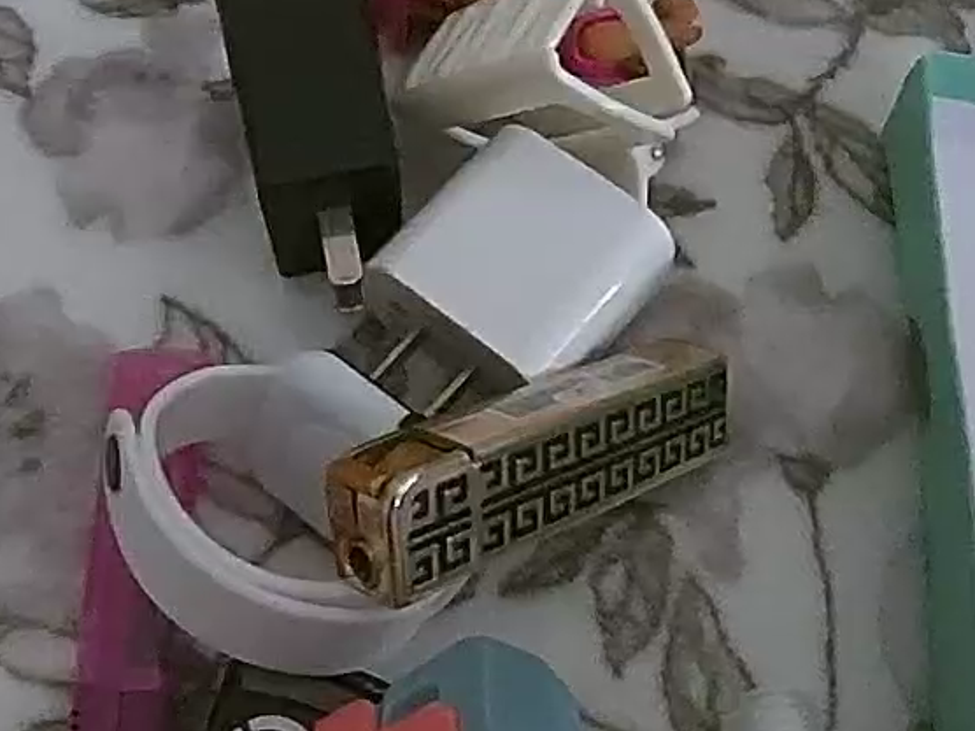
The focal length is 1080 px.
I'm curious how wide the gold patterned lighter is. I need it in cm. Just the number.

2.3

camera to the tray distance pls
I need it in cm. Just the number.

18.3

